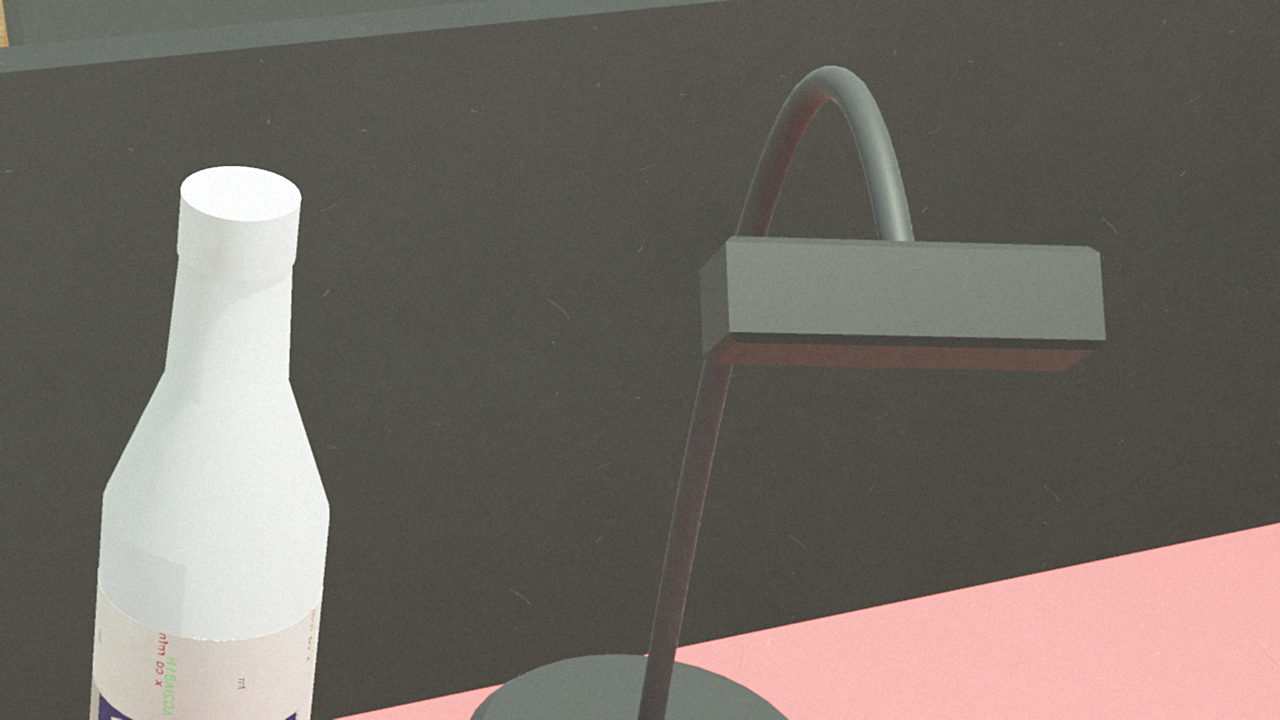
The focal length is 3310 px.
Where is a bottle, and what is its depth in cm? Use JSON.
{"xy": [217, 486], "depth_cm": 85.2}
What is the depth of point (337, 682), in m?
1.35
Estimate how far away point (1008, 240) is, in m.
1.41
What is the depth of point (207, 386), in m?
0.85
